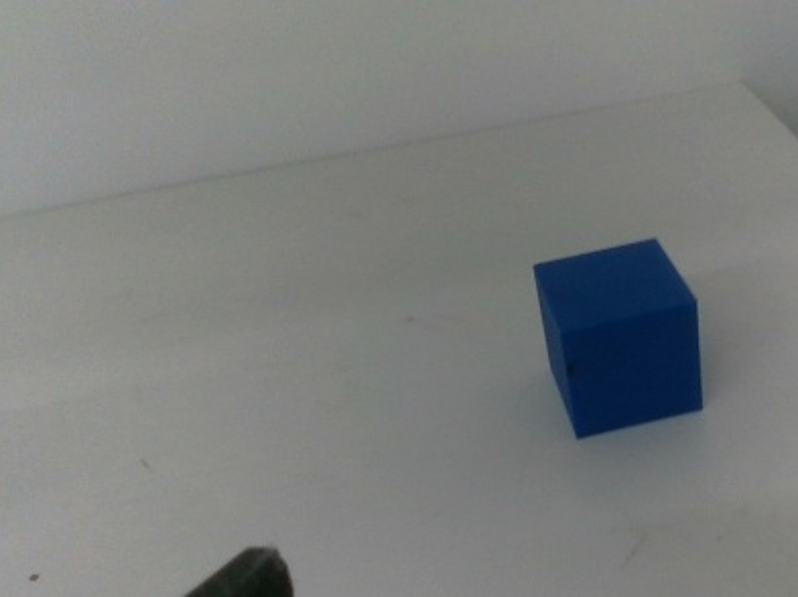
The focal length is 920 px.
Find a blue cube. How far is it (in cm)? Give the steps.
Position in the image: (618, 303)
Endpoints: (605, 251), (642, 422)
Apparent span = sqrt((642 - 605)**2 + (422 - 251)**2) = 175 px
Actual span ~ 6.8 cm
Depth = focal length * actual span / apparent span = 920 * 6.8 / 175 = 35.7 cm
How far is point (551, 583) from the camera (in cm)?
29.4
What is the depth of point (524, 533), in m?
0.31
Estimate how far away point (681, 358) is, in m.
0.33
